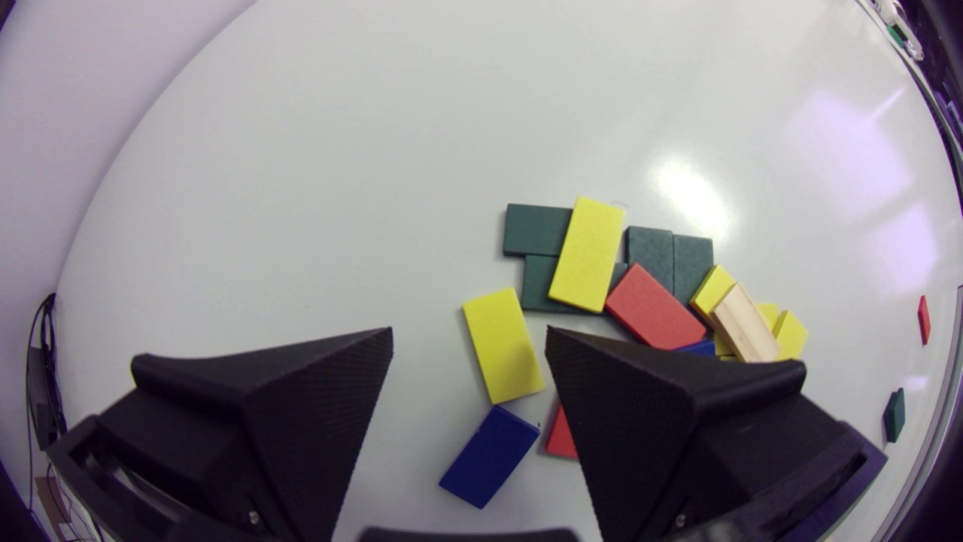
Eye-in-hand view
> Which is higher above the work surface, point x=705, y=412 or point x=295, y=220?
point x=705, y=412
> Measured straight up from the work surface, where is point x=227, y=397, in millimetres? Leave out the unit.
96
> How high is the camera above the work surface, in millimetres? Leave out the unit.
136
